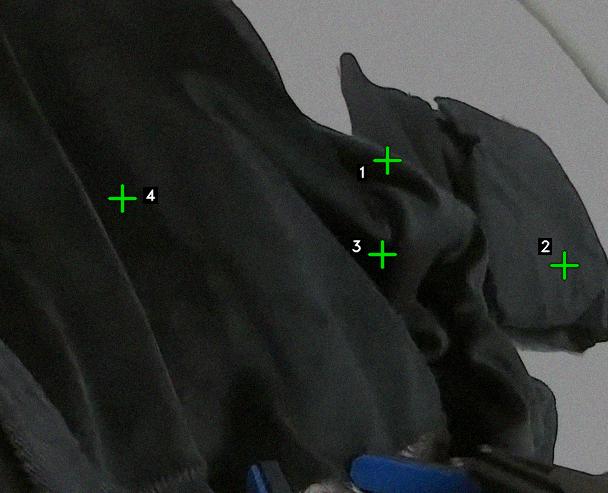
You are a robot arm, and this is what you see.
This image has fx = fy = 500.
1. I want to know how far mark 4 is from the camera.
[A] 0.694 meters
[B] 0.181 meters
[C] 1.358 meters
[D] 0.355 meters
B
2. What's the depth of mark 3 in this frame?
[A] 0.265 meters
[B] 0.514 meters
A
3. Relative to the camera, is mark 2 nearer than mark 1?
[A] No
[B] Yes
A
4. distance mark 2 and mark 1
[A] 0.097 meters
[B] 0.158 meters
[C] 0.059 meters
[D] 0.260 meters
D
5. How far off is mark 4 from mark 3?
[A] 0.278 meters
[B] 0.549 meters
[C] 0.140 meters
C
